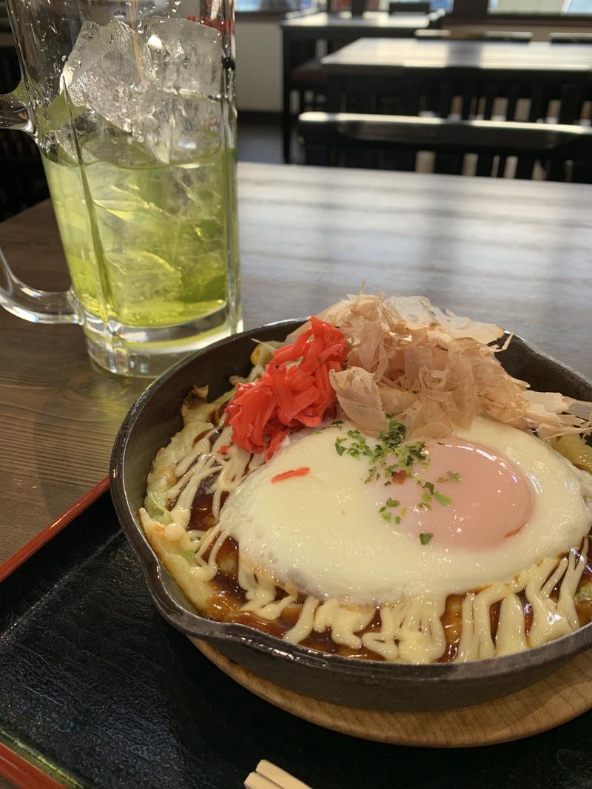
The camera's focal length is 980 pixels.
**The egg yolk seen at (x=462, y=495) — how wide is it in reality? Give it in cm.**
~4.7 centimetres.

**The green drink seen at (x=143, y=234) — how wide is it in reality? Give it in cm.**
~8.0 centimetres.

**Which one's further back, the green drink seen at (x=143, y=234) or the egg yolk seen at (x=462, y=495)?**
The green drink.

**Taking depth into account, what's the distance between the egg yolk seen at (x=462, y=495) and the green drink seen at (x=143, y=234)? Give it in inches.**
~6.3 inches.

